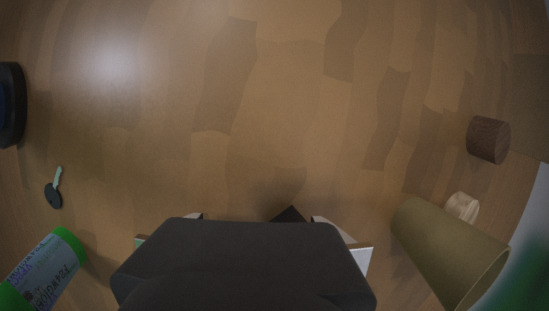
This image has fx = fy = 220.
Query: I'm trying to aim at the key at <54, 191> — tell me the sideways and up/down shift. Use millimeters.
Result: Left 196 mm; up 13 mm.
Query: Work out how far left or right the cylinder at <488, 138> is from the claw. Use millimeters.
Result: Right 221 mm.
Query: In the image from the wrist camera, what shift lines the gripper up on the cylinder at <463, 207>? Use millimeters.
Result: Right 213 mm; down 14 mm.
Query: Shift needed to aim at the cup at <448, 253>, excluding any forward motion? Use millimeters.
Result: Right 131 mm; down 15 mm.
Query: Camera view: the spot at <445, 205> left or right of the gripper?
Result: Right.
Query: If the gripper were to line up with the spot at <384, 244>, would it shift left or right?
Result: Right.
